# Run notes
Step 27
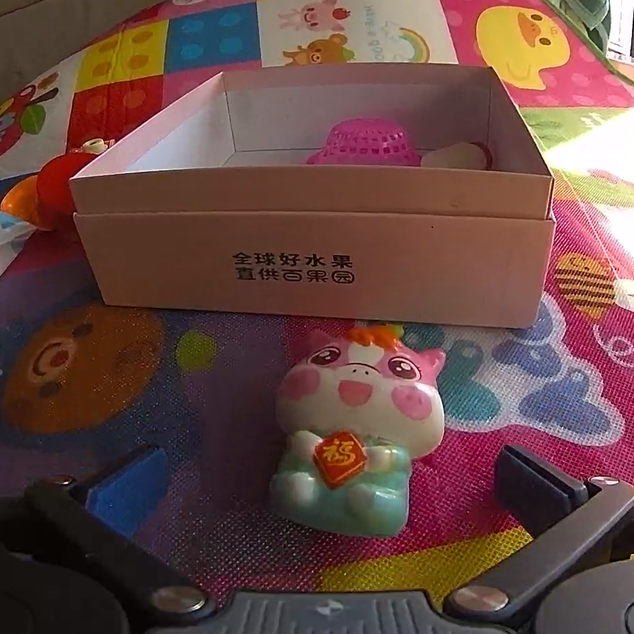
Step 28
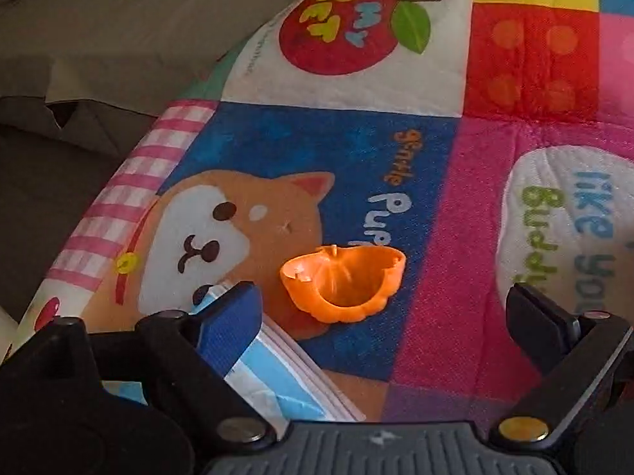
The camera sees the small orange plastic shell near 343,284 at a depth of 226 millimetres.
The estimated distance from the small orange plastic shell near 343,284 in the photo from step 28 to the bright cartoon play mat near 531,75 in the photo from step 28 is 202 millimetres.
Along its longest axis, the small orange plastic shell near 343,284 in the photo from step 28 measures 55 millimetres.
